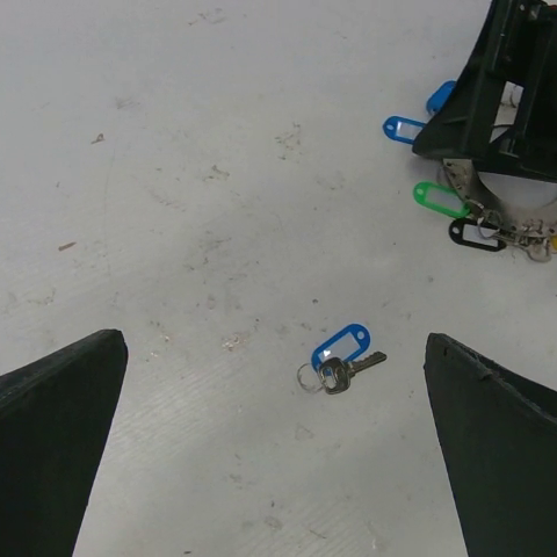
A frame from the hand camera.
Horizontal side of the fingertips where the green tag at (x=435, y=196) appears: right
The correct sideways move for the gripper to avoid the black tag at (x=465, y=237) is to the left.
